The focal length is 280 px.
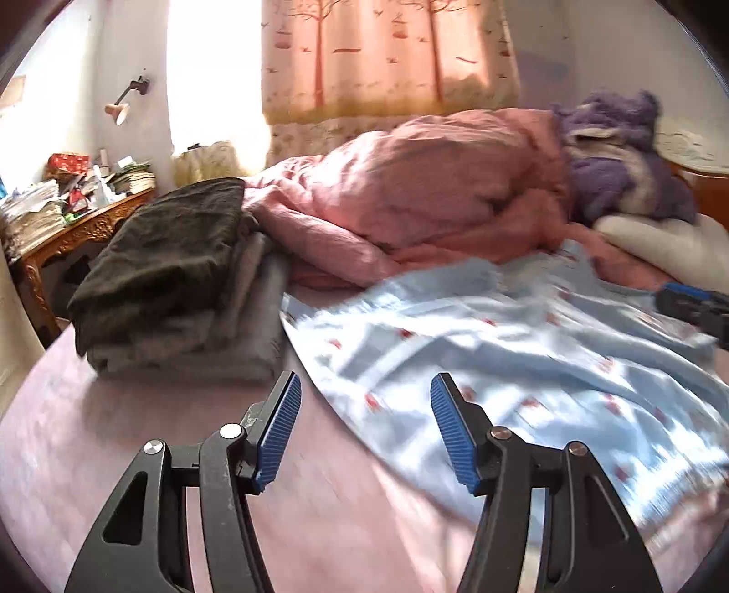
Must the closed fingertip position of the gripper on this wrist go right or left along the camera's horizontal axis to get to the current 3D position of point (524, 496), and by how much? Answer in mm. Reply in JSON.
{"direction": "right", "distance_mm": 38}

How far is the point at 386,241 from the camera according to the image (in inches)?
15.55

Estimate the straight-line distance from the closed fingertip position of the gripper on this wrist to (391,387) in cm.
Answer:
10.8

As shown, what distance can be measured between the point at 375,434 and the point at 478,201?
332 mm

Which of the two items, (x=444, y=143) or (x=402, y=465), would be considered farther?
(x=444, y=143)

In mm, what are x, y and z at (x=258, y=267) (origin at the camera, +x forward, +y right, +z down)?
(371, -147, -51)

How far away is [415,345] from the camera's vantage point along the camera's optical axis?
0.255 m

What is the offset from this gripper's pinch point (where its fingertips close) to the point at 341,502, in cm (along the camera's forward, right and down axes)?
(3.3, -1.5, 10.7)

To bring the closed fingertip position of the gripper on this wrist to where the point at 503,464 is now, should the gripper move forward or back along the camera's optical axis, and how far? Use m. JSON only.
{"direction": "back", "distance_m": 0.073}

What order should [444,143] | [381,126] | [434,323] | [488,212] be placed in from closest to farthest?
[434,323] < [444,143] < [488,212] < [381,126]

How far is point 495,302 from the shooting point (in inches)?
12.10

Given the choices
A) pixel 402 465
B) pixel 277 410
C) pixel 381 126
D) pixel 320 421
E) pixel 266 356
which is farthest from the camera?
pixel 381 126

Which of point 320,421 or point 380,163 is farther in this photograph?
point 380,163

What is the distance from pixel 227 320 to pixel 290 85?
3.912 feet

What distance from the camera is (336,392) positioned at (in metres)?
0.239

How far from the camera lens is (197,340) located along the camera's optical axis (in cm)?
23.9

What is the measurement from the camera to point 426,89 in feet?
3.104

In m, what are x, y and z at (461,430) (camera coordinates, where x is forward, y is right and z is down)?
(0.076, 0.030, 0.039)

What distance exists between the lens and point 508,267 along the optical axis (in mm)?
377

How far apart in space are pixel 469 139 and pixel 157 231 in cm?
46.8

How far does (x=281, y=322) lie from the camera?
1.018 ft

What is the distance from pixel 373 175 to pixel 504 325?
0.855 ft

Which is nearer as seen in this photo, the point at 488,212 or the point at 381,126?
the point at 488,212

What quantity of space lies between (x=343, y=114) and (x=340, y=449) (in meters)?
1.229

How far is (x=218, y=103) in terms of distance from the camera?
95.6 centimetres

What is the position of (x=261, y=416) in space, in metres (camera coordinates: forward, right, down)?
(0.082, -0.033, 0.037)

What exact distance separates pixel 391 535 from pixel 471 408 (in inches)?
5.18
